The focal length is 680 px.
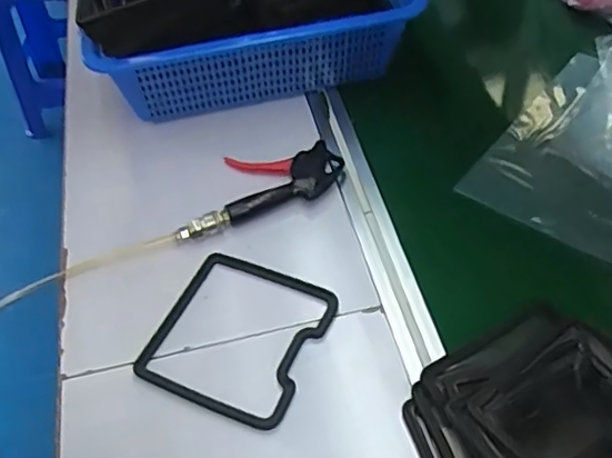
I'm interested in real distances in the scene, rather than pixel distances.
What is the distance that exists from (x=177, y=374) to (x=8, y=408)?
0.909m

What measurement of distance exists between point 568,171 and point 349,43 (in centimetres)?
28.0

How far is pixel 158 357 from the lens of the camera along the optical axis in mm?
610

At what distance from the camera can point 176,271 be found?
2.259 feet

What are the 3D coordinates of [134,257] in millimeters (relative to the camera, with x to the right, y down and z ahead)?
(-171, 28, 677)

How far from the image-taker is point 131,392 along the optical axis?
0.598 m

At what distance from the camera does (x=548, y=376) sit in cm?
55.2

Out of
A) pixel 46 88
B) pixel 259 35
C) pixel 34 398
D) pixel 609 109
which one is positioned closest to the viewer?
pixel 259 35

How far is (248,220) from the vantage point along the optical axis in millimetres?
709

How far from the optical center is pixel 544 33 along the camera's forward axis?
1.347 m

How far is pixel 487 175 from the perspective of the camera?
749 mm

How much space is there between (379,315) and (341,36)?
0.321m

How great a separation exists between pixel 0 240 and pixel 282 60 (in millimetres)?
1216

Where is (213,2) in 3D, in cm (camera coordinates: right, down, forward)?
(-9.9, -24.3, 72.6)

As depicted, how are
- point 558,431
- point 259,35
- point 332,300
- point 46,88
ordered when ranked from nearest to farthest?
point 558,431 → point 332,300 → point 259,35 → point 46,88

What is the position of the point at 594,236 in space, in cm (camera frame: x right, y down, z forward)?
(29.4, 0.7, 69.0)

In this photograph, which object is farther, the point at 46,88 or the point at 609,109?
the point at 46,88

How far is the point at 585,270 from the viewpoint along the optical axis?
0.689 m

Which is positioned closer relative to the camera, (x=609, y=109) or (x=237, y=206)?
(x=237, y=206)

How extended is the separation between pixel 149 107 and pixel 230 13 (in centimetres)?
14.0

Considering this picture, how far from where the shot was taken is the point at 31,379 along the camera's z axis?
4.460 feet

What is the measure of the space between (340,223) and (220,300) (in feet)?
0.526

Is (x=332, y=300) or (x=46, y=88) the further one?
(x=46, y=88)
